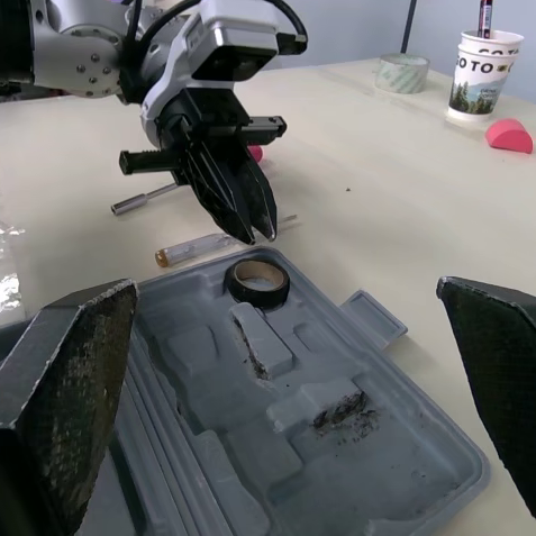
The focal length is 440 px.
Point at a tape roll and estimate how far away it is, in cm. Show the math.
Position in the image: (247, 274)
Edges: (224, 281), (289, 286)
Size in the image = sqrt((289 - 224)**2 + (286 - 281)**2) = 65 px
Physical size ~ 4.1 cm
Distance from the camera = focal length * physical size / size in the image = 440 * 4.1 / 65 = 27.8 cm
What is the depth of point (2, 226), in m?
0.377
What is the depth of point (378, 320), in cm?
25.9
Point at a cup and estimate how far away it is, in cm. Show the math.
Position in the image: (482, 74)
Edges: (475, 121), (487, 54)
Size in the image = sqrt((487 - 475)**2 + (121 - 54)**2) = 68 px
Physical size ~ 7.9 cm
Distance from the camera = focal length * physical size / size in the image = 440 * 7.9 / 68 = 51.1 cm
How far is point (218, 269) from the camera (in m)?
0.293
